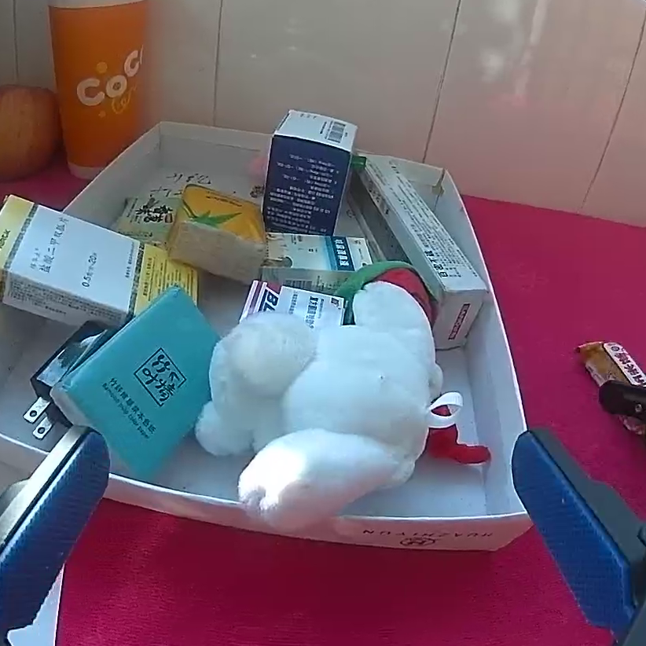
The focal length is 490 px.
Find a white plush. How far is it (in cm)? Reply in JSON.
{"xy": [331, 406], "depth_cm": 16.4}
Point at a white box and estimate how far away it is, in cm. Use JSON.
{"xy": [449, 505], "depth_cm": 19.9}
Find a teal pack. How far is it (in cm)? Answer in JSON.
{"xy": [143, 388], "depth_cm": 18.2}
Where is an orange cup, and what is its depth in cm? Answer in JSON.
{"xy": [95, 9], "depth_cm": 27.6}
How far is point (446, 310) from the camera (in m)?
0.255
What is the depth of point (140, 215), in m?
0.317
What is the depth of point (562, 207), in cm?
46.9
